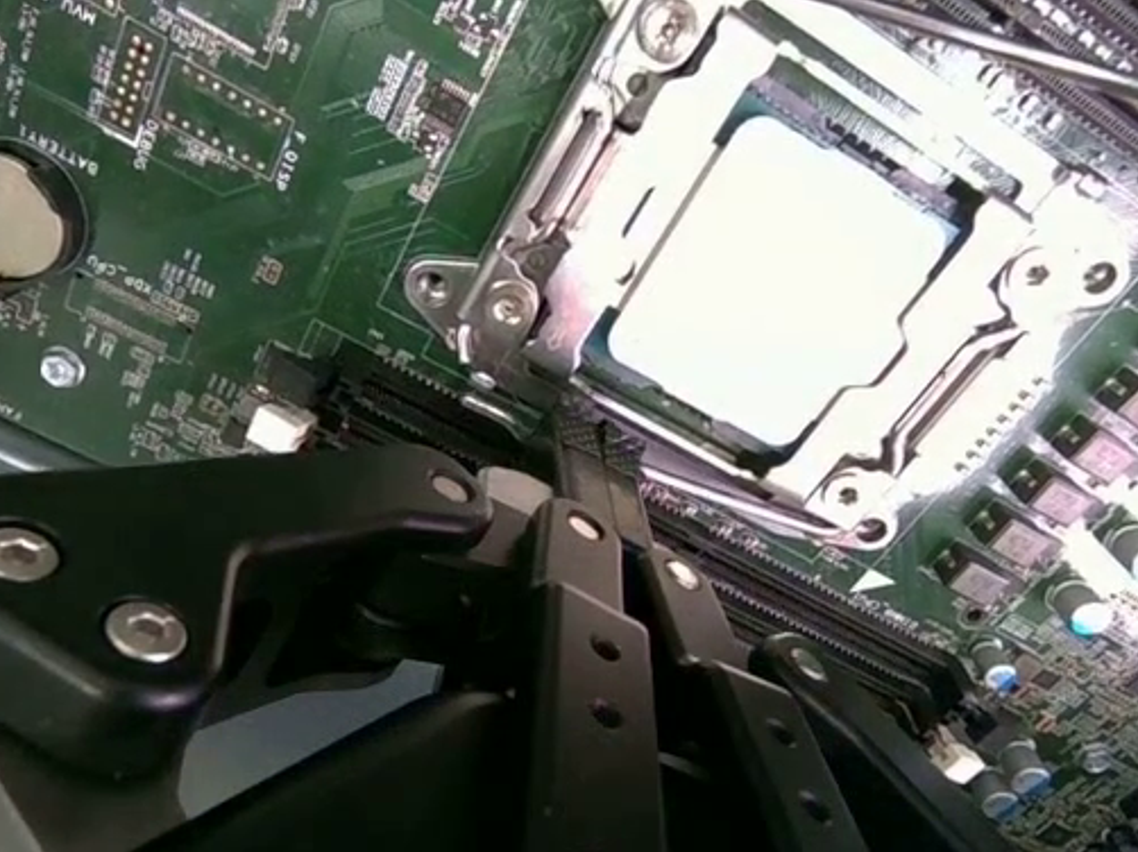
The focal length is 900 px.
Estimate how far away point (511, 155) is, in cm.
14.0
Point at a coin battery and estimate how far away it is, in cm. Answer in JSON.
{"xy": [7, 214], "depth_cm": 14.2}
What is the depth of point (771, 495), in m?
0.166
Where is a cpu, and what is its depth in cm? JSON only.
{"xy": [808, 273], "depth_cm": 14.0}
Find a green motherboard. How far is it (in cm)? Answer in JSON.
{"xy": [239, 123], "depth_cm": 14.0}
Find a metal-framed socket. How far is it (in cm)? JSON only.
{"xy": [533, 239], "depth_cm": 14.1}
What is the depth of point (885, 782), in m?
0.101
